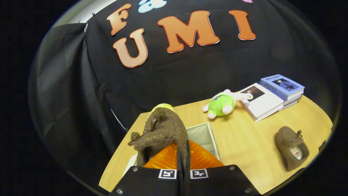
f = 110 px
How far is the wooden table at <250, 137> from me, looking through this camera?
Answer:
Maybe 30.0cm.
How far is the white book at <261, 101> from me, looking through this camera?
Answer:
Maybe 38.2cm.
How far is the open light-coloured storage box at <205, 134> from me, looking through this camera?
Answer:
Maybe 26.5cm.
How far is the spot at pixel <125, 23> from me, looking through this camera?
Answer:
Maybe 56.9cm.
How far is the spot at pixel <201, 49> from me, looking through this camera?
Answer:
Maybe 60.9cm.
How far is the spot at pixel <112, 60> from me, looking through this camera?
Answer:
Maybe 73.1cm.
